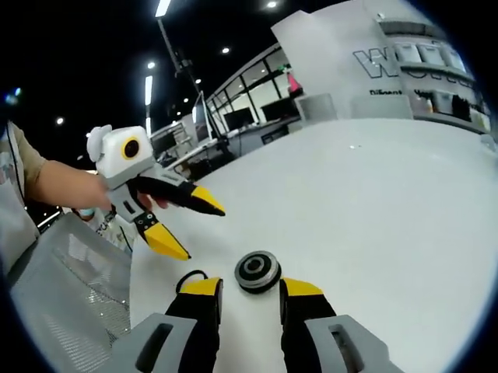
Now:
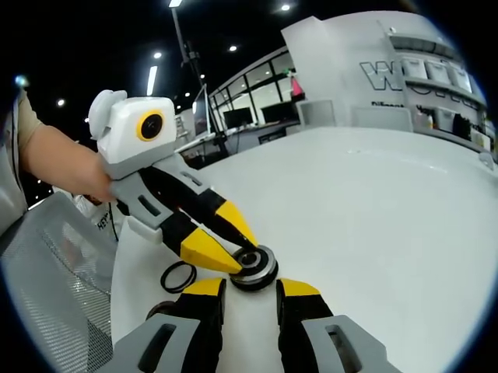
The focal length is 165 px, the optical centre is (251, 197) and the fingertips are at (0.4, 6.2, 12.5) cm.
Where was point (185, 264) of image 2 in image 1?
[199, 273]
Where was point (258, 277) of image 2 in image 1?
[262, 281]
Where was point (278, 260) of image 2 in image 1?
[280, 264]
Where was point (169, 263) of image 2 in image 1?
[183, 271]
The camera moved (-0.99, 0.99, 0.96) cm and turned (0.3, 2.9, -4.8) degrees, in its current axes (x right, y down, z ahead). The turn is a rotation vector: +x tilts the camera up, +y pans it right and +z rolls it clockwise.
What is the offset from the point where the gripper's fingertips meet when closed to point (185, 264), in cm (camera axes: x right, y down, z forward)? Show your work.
In image 1: (199, 273)
Lens distortion: too large to triangulate
Estimated depth ~ 16.7 cm
Right of the camera ~ -7.5 cm
Down from the camera ~ 7.8 cm
From the fingertips = (right, down, depth) - fingertips = (-7.5, 7.8, 16.7) - (0.4, 6.2, 12.5) = (-7.9, 1.6, 4.2) cm
Would closing now pinch that exact spot? no
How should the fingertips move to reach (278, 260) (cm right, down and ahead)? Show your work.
In image 1: (280, 264)
Lens distortion: small
Without the rotation = (280, 264) rotated by (-0.3, -2.9, 4.8) degrees = (266, 266)
Disparity in x = 266 - 278 = -12 px
Pixels from centre = 266 - 251 = 15 px
Depth = (focal length * move right - pixels from centre * move ahead) / disparity = (165 * (-0.99) - 15 * 0.96) / (-12) = (-163.35 - 14.4) / (-12) = -177.75 / (-12) = 14.8 cm
Right of the camera ~ 2.6 cm
Down from the camera ~ 6.1 cm
From the fingertips = (right, down, depth) - fingertips = (2.6, 6.1, 14.8) - (0.4, 6.2, 12.5) = (2.2, -0.1, 2.3) cm
Would closing now pinch that exact spot? no
